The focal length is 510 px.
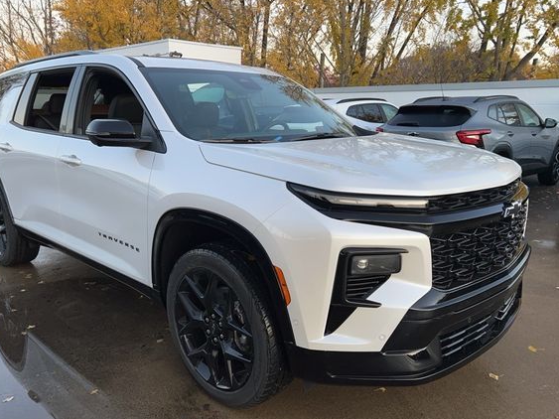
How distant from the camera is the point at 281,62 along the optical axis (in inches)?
890

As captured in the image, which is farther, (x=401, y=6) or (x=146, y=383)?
(x=401, y=6)

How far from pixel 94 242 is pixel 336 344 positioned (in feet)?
6.64

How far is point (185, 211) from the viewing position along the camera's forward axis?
8.75 ft

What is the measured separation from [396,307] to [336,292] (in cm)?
26

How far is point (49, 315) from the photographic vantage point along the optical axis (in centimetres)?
398

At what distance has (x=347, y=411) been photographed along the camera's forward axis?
2.76 metres

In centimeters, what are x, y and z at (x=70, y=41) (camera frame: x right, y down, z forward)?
(-997, -804, 2428)

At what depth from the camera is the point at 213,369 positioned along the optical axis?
2.78 metres

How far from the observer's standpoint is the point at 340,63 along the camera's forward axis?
2125cm

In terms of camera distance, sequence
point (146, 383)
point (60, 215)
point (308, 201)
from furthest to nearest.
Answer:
point (60, 215) → point (146, 383) → point (308, 201)

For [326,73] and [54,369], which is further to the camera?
[326,73]

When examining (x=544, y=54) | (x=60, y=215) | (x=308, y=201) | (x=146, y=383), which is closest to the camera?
(x=308, y=201)

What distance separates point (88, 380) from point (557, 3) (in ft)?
68.0

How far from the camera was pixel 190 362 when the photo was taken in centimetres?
289

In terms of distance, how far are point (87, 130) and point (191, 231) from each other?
2.71 feet

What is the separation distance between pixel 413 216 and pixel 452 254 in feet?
0.92

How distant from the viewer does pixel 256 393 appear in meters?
2.50

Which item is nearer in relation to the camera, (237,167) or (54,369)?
(237,167)

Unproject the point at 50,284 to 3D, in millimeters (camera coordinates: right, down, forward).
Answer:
(-2111, 690, 4629)

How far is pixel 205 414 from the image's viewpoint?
272 centimetres

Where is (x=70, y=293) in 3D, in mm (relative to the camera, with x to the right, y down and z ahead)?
(-1832, 738, 4419)

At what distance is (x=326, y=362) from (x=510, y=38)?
20.6 meters
